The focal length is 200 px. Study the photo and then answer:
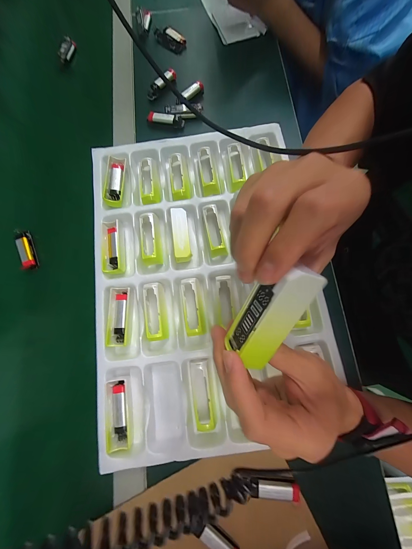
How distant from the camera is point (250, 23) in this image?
0.411 meters

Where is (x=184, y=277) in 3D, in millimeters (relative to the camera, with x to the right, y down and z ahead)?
(-32, 4, 297)

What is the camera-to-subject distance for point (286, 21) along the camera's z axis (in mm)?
366

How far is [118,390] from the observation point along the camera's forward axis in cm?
26.7

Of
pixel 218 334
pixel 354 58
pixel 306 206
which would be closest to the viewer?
pixel 306 206

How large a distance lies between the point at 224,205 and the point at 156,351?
0.246 metres

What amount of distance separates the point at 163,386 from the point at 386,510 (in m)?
0.338

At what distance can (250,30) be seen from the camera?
41.3 cm

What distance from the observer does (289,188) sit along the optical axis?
0.103m

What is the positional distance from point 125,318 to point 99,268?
86 mm

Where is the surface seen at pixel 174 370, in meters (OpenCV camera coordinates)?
(-0.045, 0.139, 0.295)

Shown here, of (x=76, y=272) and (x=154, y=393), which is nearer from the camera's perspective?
(x=154, y=393)

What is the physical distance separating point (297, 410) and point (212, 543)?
243 millimetres

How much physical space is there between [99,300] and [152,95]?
38.3cm

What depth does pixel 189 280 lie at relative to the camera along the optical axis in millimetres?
288

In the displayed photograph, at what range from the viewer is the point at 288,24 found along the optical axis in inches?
14.65

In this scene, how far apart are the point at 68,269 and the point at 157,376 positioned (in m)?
0.854

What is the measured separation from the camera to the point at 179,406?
0.280m

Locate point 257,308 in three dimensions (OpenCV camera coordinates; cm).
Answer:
(3.3, 2.1, 12.9)

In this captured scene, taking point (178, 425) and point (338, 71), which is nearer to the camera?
point (178, 425)

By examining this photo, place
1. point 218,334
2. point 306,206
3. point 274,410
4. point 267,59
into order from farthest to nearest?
1. point 267,59
2. point 218,334
3. point 274,410
4. point 306,206

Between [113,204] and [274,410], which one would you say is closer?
[274,410]

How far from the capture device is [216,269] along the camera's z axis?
29.6 centimetres
